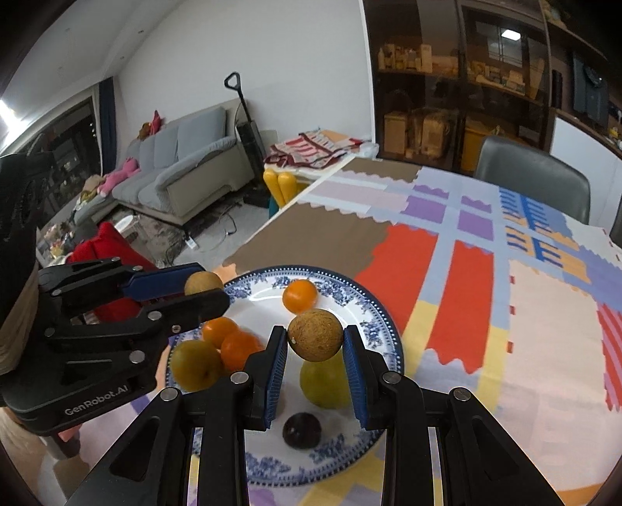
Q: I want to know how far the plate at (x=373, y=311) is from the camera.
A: 213 mm
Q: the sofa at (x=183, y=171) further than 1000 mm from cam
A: Yes
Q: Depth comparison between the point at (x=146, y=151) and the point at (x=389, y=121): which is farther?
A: The point at (x=146, y=151)
